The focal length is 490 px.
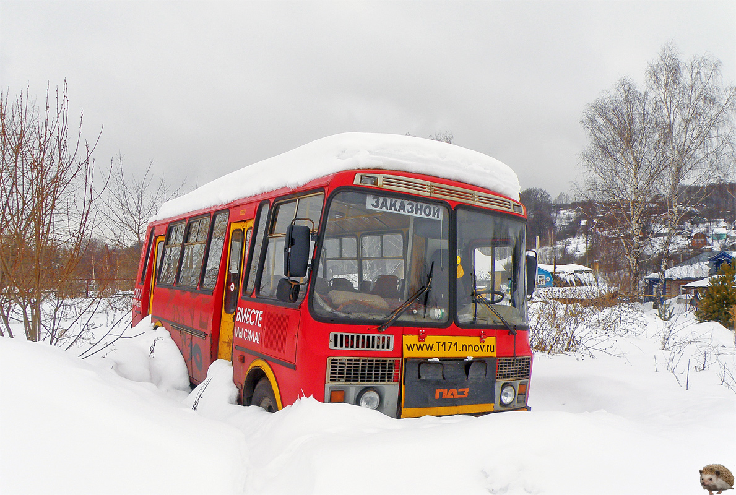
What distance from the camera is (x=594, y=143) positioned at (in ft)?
80.9

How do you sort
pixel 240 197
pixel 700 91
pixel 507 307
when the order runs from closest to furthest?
1. pixel 507 307
2. pixel 240 197
3. pixel 700 91

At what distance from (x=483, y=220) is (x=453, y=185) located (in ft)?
1.43

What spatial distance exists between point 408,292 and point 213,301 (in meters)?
2.93

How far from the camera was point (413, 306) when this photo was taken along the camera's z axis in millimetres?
3857

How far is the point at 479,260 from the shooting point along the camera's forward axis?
14.0 feet

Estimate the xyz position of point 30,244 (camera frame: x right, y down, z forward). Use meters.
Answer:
(-3.33, -0.03, 4.85)

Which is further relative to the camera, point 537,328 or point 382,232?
point 537,328

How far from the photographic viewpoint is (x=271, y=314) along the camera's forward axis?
434 centimetres

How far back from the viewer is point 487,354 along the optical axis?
4.18m

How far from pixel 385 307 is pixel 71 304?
4591mm

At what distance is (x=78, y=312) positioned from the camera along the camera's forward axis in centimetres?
696

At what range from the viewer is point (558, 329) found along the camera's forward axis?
10.3m

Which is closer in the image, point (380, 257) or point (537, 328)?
point (380, 257)

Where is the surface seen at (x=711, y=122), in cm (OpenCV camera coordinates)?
(1584, -575, 2270)

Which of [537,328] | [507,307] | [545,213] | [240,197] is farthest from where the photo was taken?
[545,213]

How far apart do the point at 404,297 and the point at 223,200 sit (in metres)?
3.45

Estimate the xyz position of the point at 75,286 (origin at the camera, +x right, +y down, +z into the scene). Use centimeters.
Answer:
(-320, 43, 538)

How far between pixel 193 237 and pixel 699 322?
15.9 metres

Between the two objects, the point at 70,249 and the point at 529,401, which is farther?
the point at 529,401

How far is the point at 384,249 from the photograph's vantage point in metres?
4.07

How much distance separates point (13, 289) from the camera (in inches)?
198

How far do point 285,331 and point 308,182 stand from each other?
1265mm
